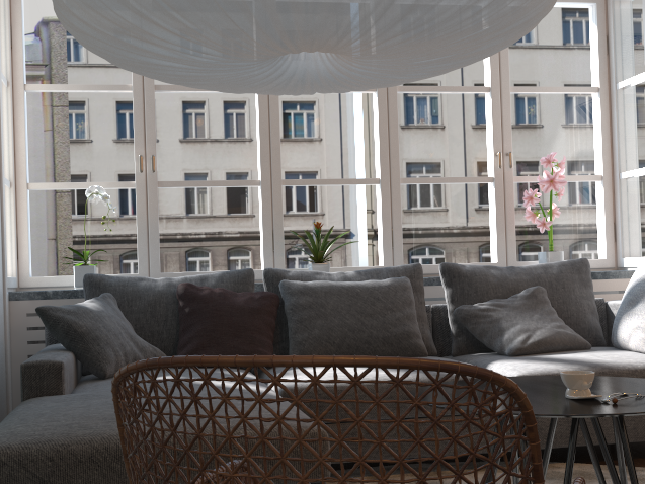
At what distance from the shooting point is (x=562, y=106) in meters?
53.3

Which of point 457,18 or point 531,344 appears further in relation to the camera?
point 531,344

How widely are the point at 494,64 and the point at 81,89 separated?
93.3 inches

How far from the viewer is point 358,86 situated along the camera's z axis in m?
2.96

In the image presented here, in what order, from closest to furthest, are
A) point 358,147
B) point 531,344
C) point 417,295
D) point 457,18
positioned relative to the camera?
1. point 457,18
2. point 531,344
3. point 417,295
4. point 358,147

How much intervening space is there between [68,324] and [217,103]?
5751cm

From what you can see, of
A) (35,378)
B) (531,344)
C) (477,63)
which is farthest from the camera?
(477,63)

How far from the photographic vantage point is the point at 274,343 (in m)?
4.26

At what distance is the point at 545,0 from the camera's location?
247 centimetres

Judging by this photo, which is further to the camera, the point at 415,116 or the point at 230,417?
the point at 415,116

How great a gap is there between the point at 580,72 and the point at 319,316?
5229 centimetres

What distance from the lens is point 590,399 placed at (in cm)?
242

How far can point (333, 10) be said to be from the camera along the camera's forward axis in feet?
7.22

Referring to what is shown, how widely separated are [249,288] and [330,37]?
7.11ft

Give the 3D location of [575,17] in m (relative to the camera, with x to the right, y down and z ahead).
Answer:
(14.85, -13.16, 53.40)

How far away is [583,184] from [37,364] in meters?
52.2

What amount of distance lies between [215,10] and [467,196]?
174 feet

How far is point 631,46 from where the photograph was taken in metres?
30.2

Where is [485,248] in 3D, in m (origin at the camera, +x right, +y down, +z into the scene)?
(9.76, 0.41, 53.97)

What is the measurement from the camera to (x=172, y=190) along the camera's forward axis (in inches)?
2374

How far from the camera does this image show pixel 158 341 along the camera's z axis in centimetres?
410

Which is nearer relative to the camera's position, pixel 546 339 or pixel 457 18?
pixel 457 18

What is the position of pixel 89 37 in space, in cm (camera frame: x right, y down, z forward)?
(-66, -58, 255)
